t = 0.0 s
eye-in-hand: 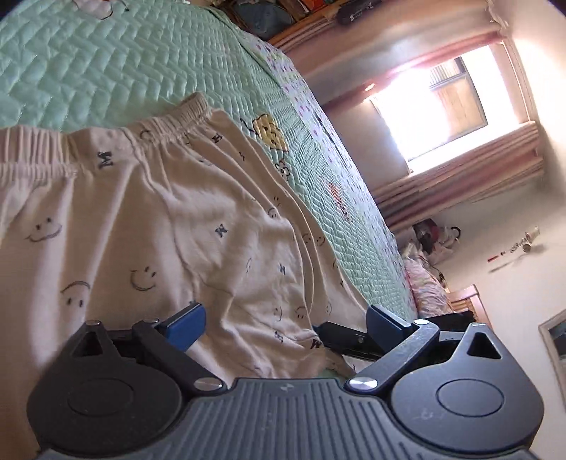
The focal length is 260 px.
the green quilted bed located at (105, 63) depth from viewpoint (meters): 0.133
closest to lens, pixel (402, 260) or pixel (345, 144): pixel (402, 260)
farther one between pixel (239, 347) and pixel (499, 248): pixel (499, 248)
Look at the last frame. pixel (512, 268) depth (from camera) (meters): 1.750
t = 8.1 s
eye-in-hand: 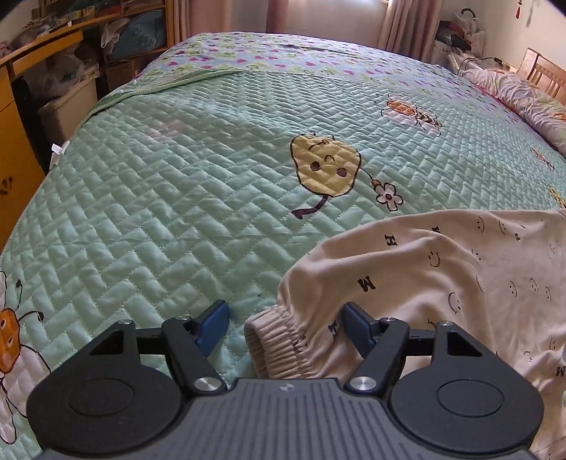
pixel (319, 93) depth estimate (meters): 0.400
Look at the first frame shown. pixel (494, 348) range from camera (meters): 0.063
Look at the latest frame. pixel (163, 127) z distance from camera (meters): 0.268
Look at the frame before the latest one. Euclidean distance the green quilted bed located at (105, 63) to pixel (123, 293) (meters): 0.180
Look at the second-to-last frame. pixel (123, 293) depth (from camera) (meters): 0.104
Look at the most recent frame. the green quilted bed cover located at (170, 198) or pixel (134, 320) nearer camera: pixel (134, 320)
